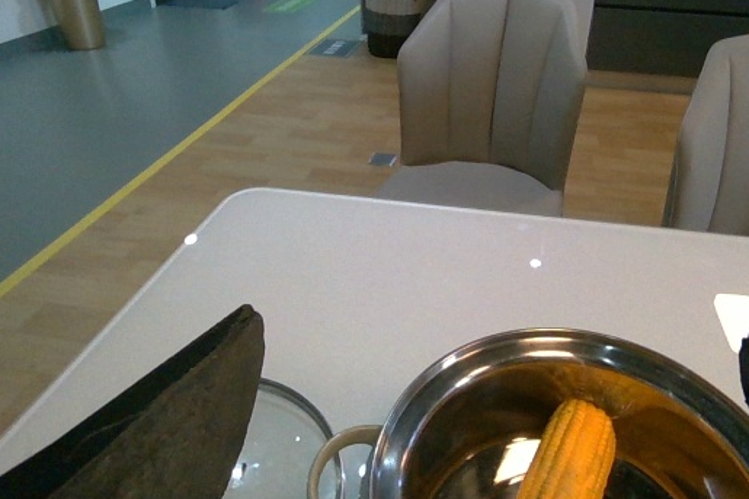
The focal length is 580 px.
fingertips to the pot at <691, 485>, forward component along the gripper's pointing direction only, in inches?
About 6.2 inches
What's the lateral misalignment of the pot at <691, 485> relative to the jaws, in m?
Right by 0.151 metres
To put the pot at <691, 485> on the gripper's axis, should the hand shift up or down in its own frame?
Down
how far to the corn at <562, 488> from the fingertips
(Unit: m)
About 0.283 metres
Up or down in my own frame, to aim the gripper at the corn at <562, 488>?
Down
